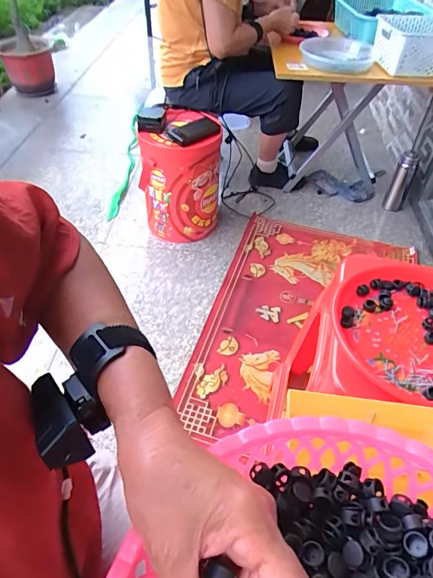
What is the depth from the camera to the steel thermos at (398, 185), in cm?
150.1
